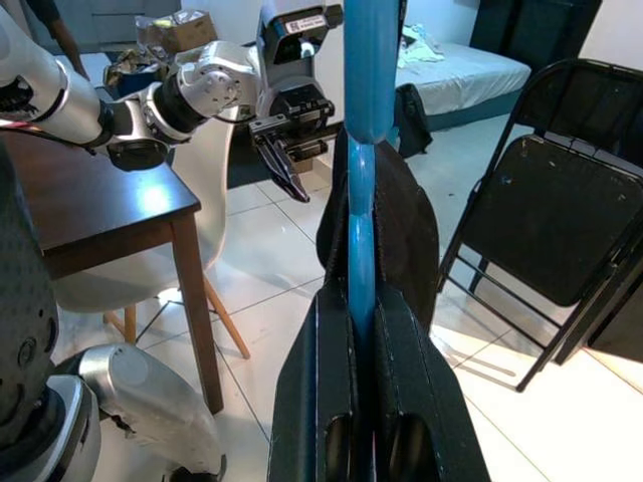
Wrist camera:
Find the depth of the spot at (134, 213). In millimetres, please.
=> ~695mm
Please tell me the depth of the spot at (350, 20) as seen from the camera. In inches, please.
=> ~3.2in
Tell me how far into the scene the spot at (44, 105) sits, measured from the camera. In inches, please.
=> ~14.3in
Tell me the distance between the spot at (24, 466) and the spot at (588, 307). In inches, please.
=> ~43.0in
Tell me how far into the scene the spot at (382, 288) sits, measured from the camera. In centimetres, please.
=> ~9.3cm
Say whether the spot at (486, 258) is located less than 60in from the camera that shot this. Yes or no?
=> Yes
